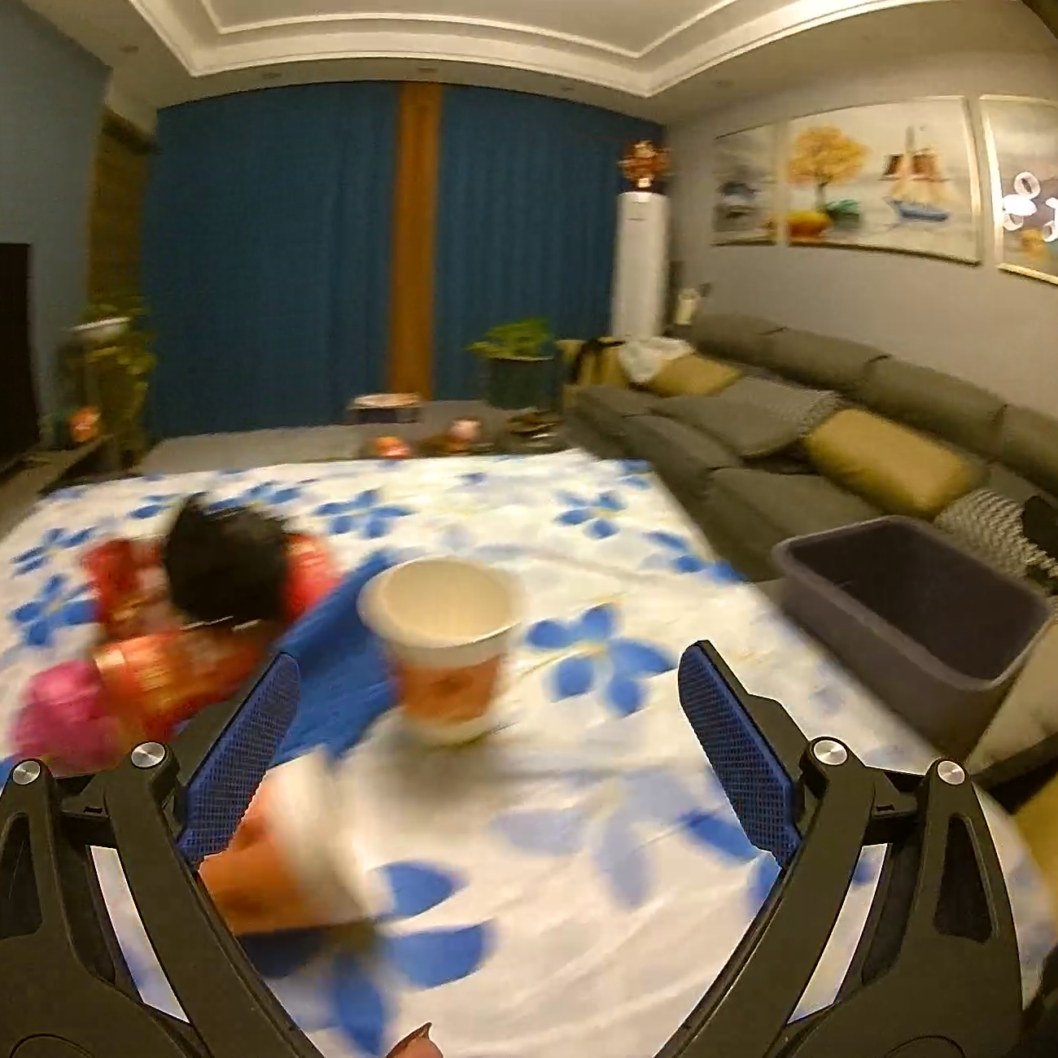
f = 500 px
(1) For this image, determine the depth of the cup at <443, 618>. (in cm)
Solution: About 25.1 cm
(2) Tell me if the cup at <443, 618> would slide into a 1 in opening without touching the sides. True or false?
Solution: False
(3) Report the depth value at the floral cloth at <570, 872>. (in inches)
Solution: About 6.7 in
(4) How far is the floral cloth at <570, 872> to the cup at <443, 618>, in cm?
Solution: About 14.0 cm
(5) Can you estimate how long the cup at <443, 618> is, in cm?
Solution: About 9.3 cm
